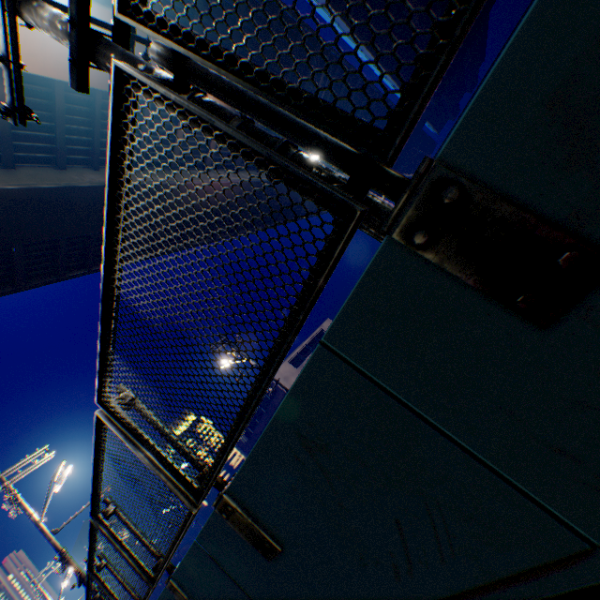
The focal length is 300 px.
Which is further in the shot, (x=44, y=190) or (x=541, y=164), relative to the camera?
(x=44, y=190)

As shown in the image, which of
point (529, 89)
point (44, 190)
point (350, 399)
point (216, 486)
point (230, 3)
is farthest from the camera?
point (230, 3)

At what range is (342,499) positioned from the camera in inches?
65.5

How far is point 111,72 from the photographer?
7.22 ft

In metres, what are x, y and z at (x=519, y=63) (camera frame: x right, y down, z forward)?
(0.56, -0.61, 0.77)

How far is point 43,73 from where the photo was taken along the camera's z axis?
8.52 metres

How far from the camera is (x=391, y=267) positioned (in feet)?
3.62

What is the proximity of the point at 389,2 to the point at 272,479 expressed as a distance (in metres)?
2.26

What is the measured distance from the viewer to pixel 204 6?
41.6ft

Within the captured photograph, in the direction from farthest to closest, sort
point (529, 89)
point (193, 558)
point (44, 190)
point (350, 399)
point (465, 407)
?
point (44, 190), point (193, 558), point (350, 399), point (465, 407), point (529, 89)

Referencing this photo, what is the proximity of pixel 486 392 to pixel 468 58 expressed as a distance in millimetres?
75928

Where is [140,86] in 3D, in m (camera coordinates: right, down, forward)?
(-0.65, -0.87, 1.22)

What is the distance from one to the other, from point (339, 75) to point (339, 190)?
29.4 m

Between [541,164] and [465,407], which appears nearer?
[541,164]

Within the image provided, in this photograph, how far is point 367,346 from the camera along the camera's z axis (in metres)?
1.26

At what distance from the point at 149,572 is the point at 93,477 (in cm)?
142

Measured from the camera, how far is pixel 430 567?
1523 millimetres

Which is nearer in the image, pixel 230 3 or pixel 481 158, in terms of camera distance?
pixel 481 158

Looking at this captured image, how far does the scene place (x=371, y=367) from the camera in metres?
1.29

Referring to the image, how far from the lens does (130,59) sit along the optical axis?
2090 mm

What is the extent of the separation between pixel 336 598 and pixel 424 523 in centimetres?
118

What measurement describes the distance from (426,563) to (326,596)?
1.02 metres

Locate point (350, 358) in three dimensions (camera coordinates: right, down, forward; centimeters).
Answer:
(22, 26, 132)
